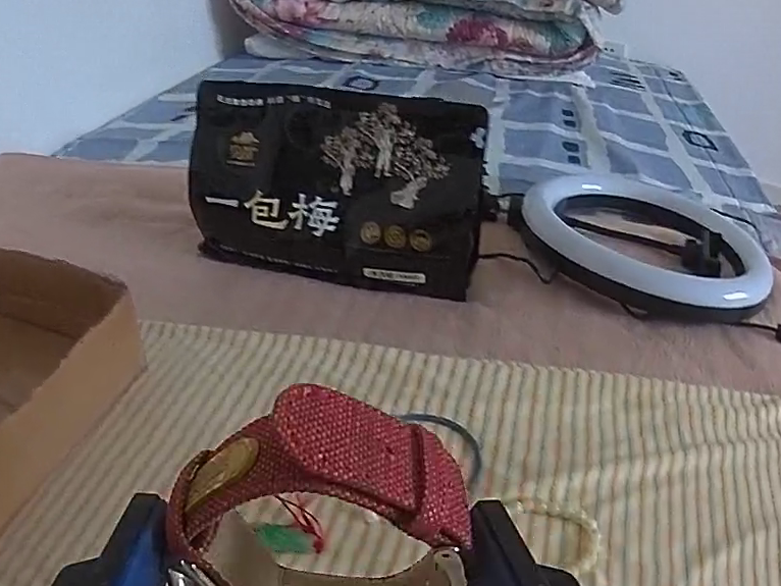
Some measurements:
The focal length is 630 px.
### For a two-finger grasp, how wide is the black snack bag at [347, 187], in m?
Around 0.149 m across.

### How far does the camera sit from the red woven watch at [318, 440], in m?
Around 0.096 m.

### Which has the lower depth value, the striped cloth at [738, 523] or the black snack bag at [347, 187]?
It looks like the striped cloth is nearer.

